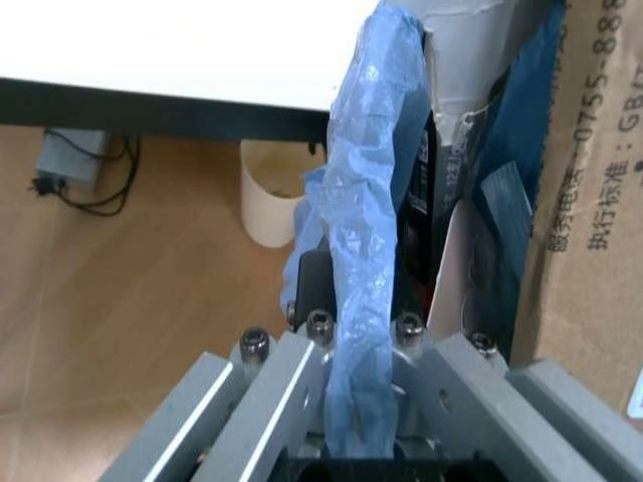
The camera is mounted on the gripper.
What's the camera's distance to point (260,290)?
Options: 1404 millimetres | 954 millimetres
954 millimetres
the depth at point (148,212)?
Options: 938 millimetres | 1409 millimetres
938 millimetres
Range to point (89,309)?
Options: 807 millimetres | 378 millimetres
807 millimetres
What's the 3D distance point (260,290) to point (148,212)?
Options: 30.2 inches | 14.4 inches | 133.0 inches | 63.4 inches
14.4 inches
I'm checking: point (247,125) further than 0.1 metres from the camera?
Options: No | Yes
Yes
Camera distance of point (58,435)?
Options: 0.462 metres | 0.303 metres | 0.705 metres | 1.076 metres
0.705 metres
